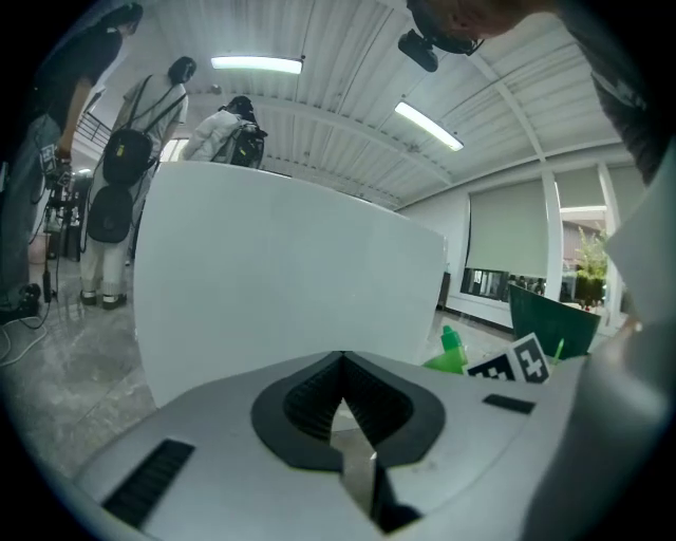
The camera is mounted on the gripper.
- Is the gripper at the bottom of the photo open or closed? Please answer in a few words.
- It appears closed, tips together.
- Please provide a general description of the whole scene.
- The photo is a fisheye view of an indoor space with a pale ribbed ceiling, bright strip lights and windows with blinds on the right. Several people stand on the left beyond a large white panel, and another person leans in at the upper right. A gripper with black fingers occupies the foreground, with green objects and a black-and-white patterned marker to its right.
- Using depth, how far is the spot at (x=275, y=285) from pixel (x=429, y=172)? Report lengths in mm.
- roughly 4145 mm
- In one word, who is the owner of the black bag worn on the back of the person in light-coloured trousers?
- Unknown
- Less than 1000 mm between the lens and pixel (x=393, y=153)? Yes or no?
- no
